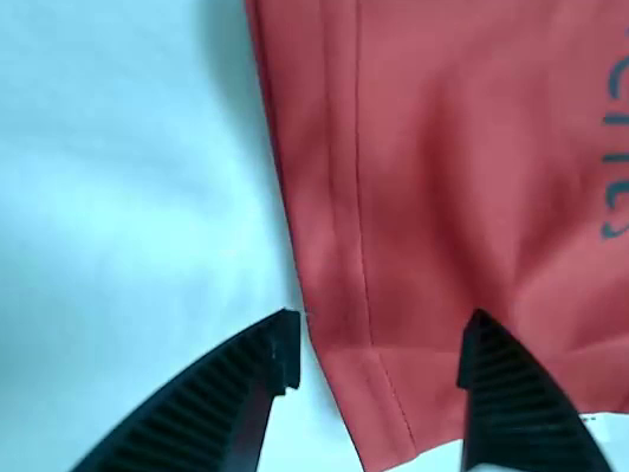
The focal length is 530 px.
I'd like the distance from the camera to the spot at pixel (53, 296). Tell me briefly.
That's 154 mm.
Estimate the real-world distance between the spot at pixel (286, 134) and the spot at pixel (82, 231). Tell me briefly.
I'd say 61 mm.
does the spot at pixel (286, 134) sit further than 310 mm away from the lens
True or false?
False.
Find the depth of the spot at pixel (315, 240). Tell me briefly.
It's 155 mm away.
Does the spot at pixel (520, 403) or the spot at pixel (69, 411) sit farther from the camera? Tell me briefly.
The spot at pixel (69, 411).
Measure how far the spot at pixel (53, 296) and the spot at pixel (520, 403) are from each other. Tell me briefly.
Somewhere around 127 mm.
